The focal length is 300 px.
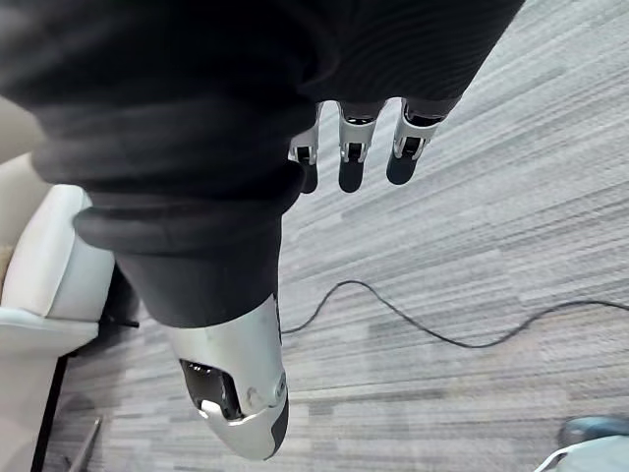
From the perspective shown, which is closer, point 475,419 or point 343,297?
point 475,419

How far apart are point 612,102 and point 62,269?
160.7 cm

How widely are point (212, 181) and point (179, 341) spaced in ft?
0.133

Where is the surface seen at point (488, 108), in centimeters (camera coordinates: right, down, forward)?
(44.3, -33.4, 71.8)

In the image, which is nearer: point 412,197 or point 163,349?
point 412,197

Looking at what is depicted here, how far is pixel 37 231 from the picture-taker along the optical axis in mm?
1193

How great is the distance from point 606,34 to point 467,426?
0.868 meters

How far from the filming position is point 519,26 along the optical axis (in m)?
0.745

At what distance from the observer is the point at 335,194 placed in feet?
2.994

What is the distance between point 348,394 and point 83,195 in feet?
4.418

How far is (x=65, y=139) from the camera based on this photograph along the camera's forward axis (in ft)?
0.134

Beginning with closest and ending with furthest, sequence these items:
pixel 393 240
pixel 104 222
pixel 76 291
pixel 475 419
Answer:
1. pixel 104 222
2. pixel 475 419
3. pixel 393 240
4. pixel 76 291

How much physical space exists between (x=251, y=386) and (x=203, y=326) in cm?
2.2

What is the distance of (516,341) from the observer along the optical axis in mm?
539

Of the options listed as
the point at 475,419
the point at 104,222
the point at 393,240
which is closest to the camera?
the point at 104,222

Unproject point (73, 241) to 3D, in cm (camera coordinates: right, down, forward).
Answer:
(-89.0, -1.8, 112.5)

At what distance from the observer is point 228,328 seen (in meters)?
0.065

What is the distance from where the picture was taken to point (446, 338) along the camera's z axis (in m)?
0.604

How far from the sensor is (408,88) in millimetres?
64

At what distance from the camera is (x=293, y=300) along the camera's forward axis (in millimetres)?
868

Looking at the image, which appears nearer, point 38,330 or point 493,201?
point 493,201

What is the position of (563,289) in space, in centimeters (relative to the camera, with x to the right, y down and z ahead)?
(45.7, 7.7, 52.2)

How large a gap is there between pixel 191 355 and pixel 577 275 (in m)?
0.677
